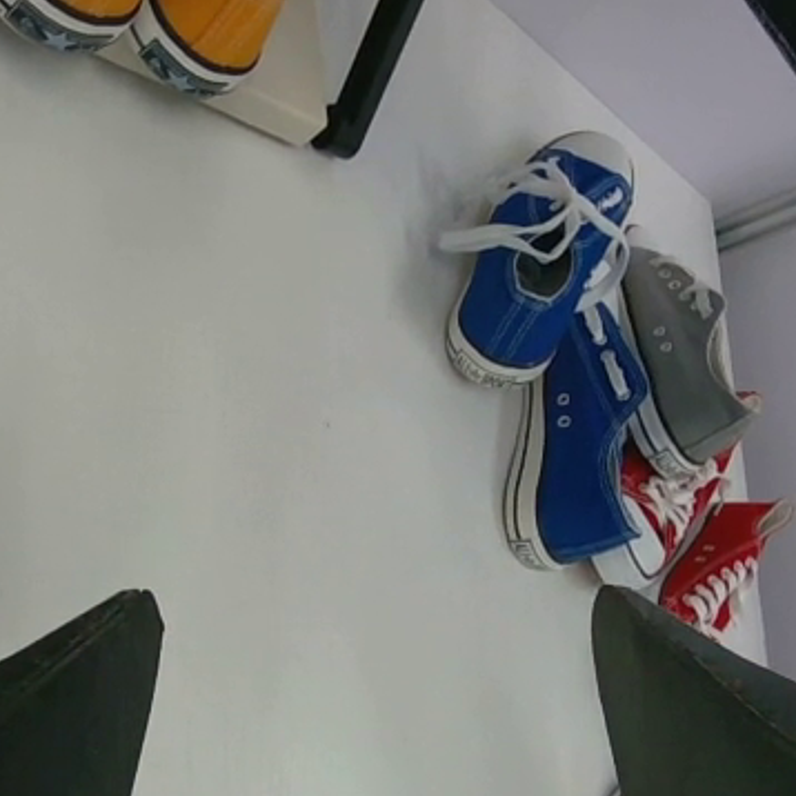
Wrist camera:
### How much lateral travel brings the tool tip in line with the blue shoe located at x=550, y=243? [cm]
About 10.7 cm to the right, I think.

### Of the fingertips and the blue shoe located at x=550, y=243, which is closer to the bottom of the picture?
The fingertips are closer to the bottom edge than the blue shoe located at x=550, y=243.

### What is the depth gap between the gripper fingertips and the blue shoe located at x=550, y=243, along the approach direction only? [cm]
It's 37.9 cm.

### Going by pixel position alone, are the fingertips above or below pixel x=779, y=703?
The fingertips appear above pixel x=779, y=703 in the picture.

